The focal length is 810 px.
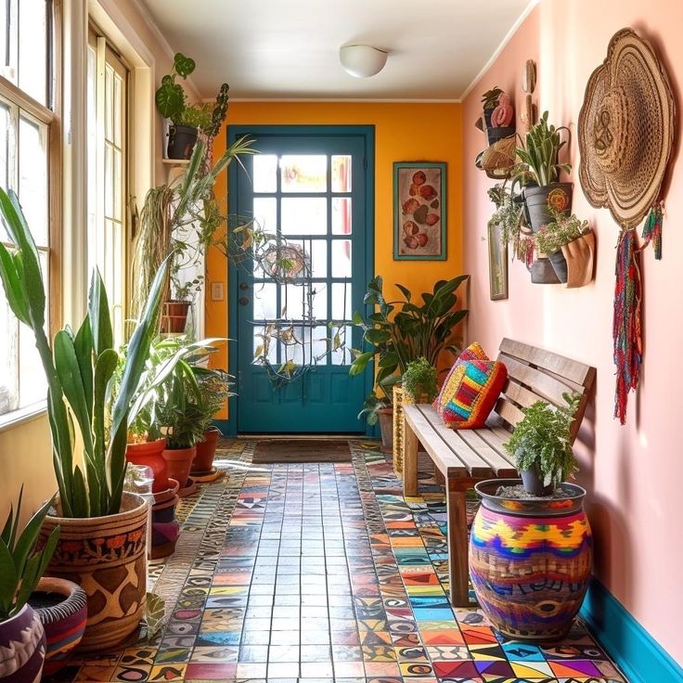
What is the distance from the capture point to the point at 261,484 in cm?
478

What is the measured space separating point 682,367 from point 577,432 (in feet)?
3.09

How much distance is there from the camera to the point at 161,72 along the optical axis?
470cm

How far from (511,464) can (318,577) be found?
89 centimetres

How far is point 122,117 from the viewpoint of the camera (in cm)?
428

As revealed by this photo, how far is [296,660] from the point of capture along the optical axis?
250cm

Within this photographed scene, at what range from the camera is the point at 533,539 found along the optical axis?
8.36 ft

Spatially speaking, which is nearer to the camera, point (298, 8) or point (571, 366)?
point (571, 366)

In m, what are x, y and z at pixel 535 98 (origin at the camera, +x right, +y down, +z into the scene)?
(0.96, -1.20, 4.00)

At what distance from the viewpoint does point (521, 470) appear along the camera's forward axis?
2.67m

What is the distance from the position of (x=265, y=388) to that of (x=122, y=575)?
12.2 feet

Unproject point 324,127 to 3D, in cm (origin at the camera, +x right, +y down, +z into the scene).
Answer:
(-13, -161, 609)

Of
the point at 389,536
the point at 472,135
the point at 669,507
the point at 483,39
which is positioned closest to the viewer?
the point at 669,507

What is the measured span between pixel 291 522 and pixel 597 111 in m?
2.36

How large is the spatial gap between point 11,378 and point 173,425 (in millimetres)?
1466

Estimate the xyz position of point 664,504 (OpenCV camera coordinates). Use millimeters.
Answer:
(919, 463, 2303)

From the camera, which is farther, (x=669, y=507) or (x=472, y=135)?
(x=472, y=135)

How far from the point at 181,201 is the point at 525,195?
67.1 inches

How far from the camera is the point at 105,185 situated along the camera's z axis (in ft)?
13.1

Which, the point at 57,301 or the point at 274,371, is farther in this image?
the point at 274,371

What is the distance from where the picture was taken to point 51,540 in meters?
2.07

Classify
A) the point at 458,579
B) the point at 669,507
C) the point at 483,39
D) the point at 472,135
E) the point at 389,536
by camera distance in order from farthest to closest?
the point at 472,135, the point at 483,39, the point at 389,536, the point at 458,579, the point at 669,507

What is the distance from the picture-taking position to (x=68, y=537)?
8.13 ft
